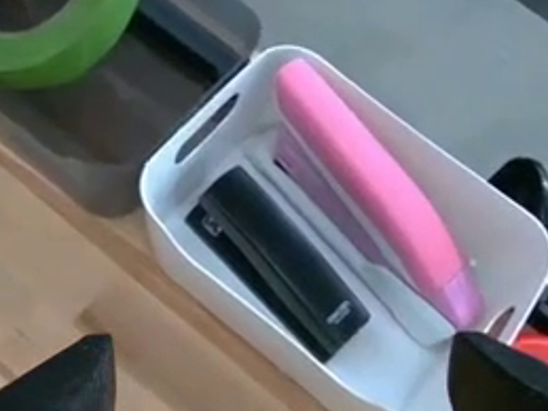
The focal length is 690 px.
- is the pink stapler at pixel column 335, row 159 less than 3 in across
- yes
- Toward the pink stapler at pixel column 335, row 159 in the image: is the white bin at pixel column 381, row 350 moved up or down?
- up
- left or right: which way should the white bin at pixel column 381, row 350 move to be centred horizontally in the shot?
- left
